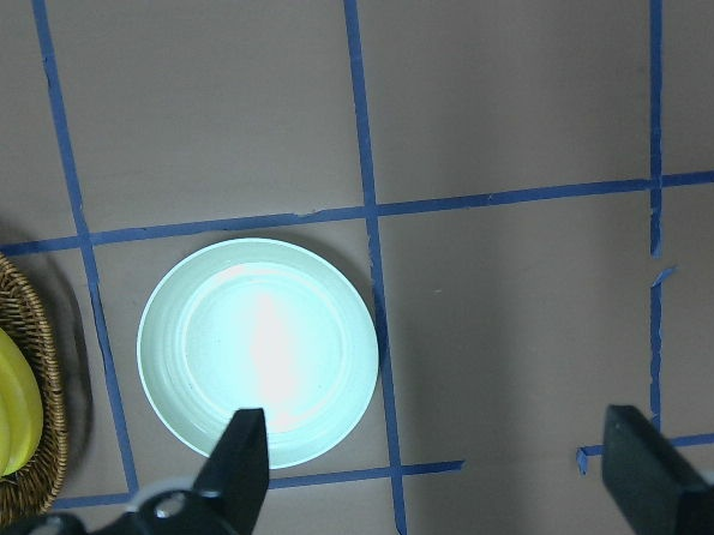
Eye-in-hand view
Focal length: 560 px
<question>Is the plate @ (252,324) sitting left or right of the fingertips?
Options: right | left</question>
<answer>left</answer>
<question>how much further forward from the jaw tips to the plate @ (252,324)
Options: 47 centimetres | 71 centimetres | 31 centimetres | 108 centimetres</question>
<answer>31 centimetres</answer>
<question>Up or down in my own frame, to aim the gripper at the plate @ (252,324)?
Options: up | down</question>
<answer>down</answer>
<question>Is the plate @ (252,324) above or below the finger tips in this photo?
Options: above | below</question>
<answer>above</answer>
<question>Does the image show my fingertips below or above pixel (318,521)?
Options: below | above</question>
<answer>above</answer>
